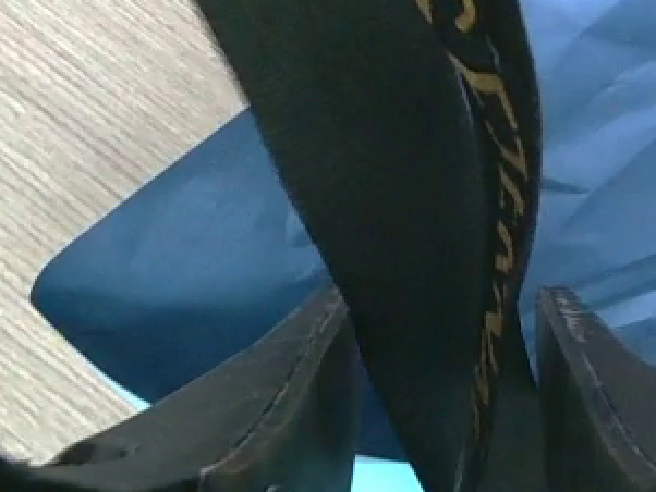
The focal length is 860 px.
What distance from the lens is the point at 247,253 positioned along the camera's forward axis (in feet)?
0.522

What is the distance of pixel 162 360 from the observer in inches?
6.34

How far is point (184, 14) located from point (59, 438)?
0.476ft

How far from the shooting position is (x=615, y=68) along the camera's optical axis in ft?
0.450

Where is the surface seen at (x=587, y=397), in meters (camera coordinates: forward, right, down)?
(0.093, 0.029, 0.017)

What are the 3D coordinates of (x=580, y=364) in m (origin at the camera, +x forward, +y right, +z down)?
(0.103, 0.031, 0.015)

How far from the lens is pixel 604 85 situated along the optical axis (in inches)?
5.51

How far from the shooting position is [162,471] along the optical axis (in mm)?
73

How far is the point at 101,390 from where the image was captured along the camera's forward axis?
0.897 feet

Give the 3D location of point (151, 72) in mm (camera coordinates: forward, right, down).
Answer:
(299, -59, -59)

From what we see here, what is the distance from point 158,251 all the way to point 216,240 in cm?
1.0

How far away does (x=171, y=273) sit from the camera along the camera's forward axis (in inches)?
6.14

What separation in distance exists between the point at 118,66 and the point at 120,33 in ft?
0.041

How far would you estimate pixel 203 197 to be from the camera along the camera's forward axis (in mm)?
151

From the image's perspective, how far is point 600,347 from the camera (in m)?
0.109
